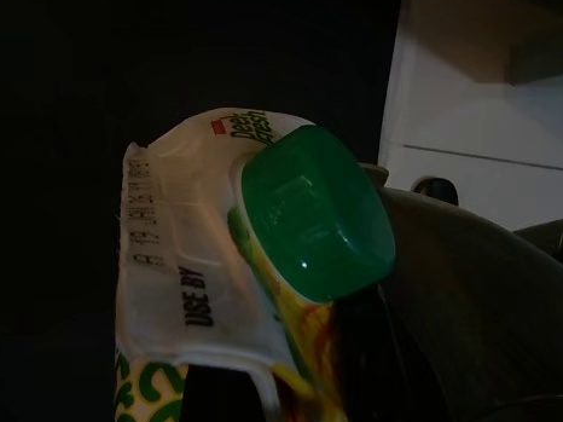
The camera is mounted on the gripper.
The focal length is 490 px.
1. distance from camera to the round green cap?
7 centimetres
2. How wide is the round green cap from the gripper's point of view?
2 centimetres
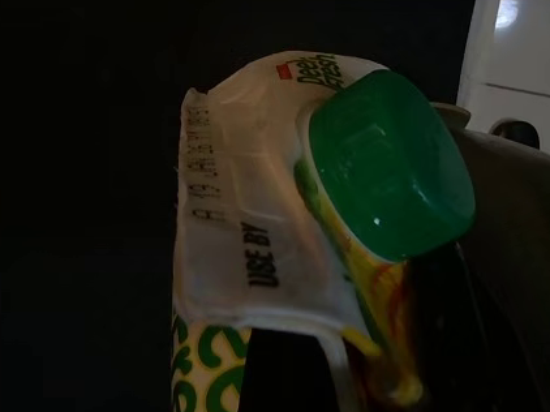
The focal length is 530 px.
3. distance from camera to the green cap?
7 centimetres
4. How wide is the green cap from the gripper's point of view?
2 centimetres
